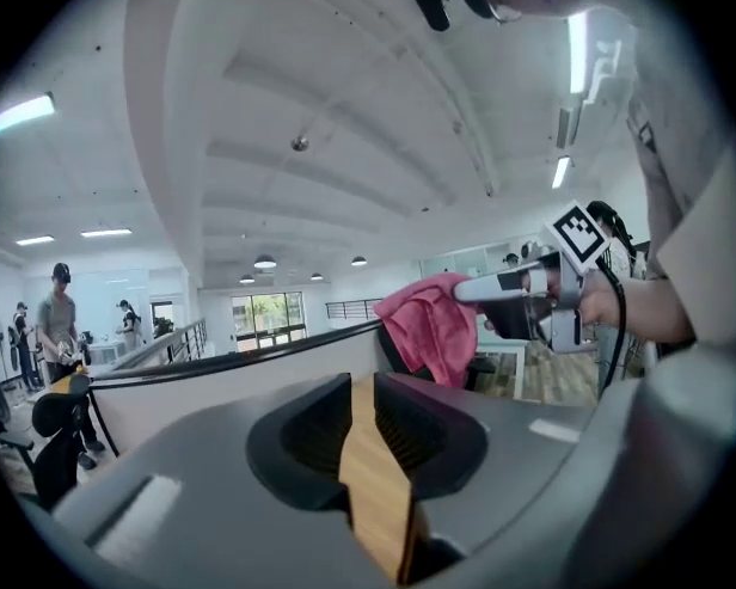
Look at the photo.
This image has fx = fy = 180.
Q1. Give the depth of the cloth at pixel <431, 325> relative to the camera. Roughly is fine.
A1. 0.2 m

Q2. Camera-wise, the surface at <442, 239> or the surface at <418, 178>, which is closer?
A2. the surface at <418, 178>

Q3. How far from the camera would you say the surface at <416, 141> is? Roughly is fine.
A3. 2.5 m

